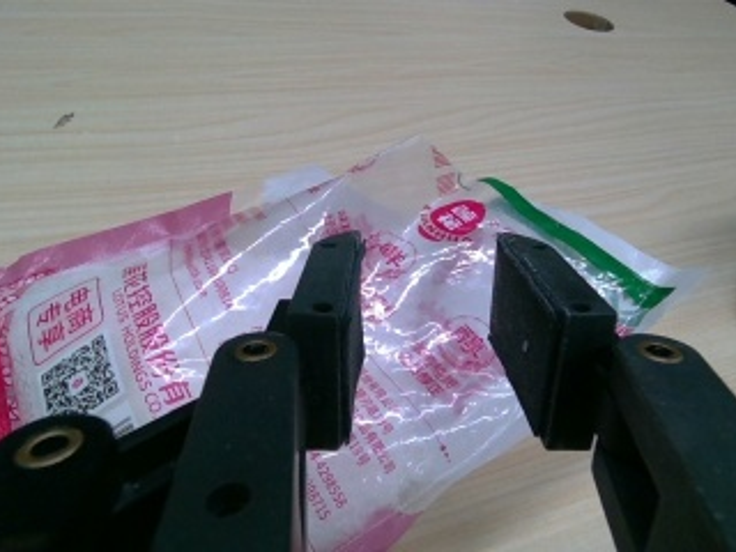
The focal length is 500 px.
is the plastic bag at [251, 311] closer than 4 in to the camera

No

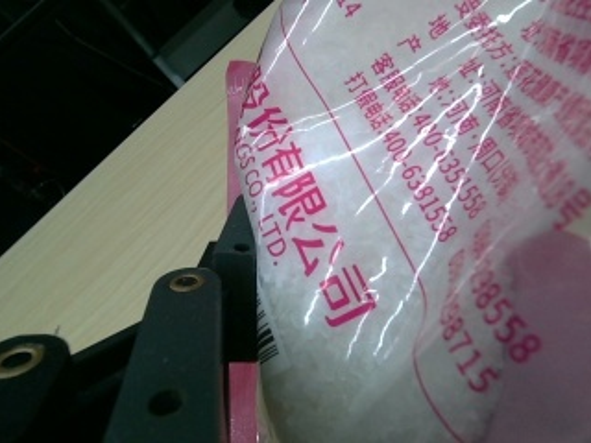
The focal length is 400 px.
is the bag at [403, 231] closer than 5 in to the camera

Yes

